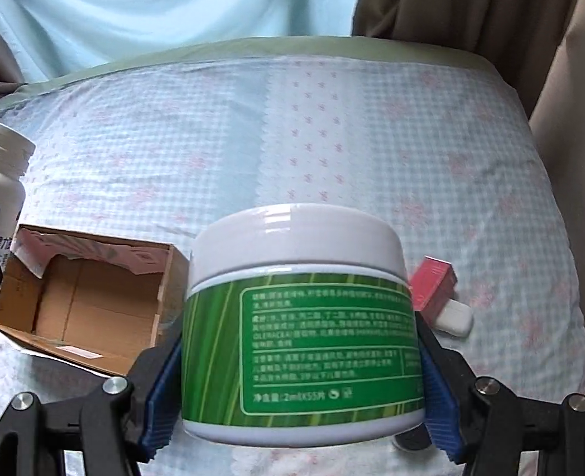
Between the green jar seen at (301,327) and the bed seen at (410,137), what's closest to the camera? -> green jar
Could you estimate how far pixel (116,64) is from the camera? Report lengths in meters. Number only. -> 0.712
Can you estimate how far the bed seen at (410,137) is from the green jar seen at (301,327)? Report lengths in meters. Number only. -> 0.533
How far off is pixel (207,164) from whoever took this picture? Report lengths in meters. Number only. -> 0.550
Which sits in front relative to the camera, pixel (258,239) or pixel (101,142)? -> pixel (258,239)
